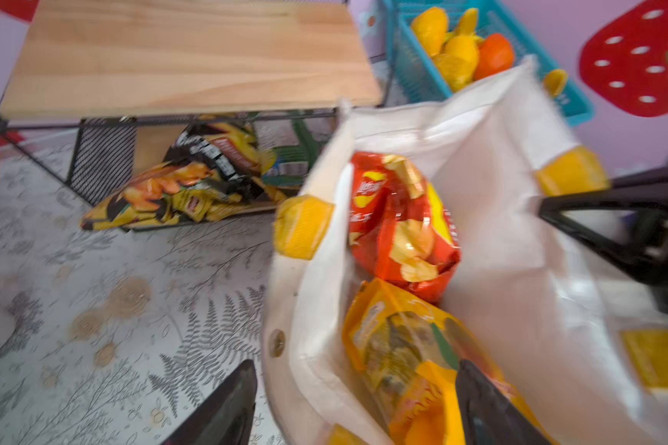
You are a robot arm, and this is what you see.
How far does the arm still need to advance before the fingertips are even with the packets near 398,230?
14.2 centimeters
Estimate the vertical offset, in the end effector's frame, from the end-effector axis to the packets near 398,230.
down: 2.0 centimeters
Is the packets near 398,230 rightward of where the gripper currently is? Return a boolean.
true
